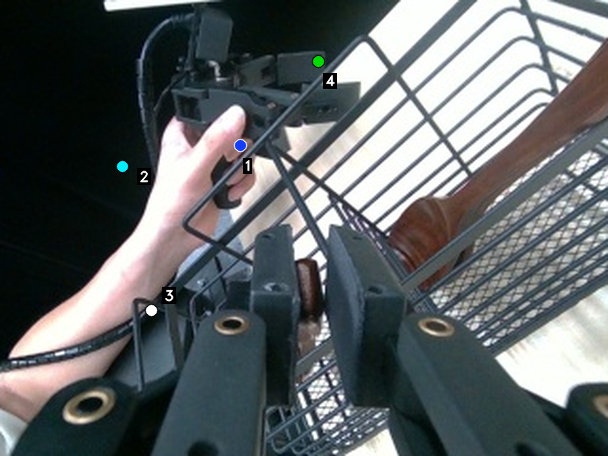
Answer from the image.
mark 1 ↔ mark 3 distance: 172 mm
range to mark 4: 354 mm
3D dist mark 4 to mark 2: 886 mm
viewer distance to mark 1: 290 mm
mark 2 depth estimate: 1081 mm
